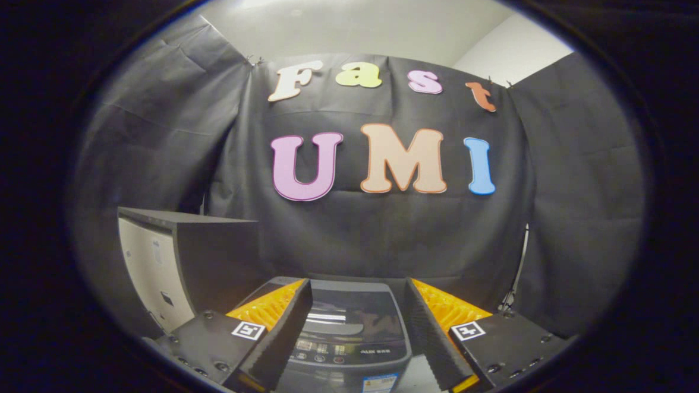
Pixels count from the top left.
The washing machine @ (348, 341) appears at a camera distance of 27.0 centimetres.
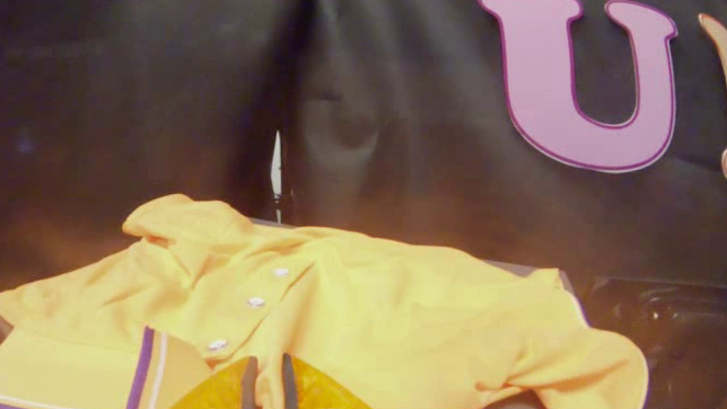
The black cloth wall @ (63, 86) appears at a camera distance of 23.1 centimetres.
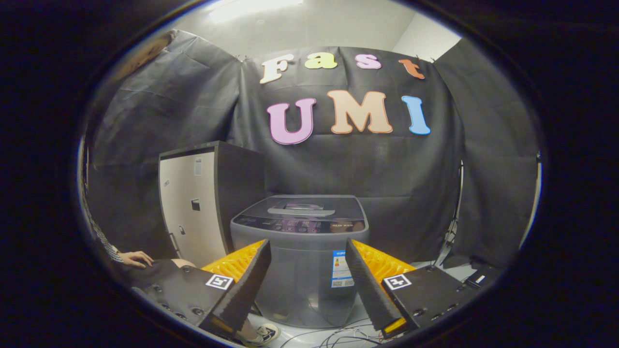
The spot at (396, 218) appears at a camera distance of 75.5 centimetres.
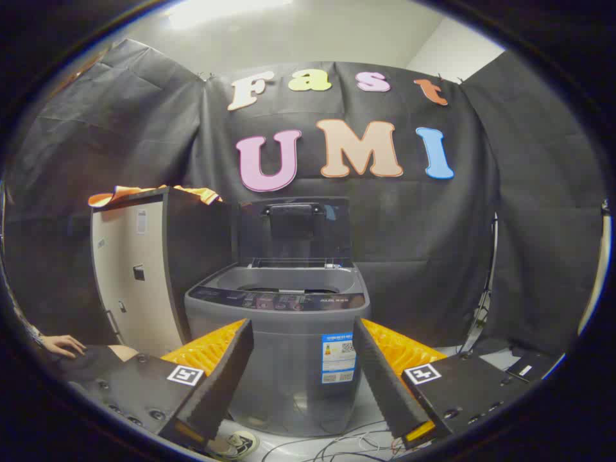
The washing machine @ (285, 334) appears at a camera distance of 33.3 centimetres.
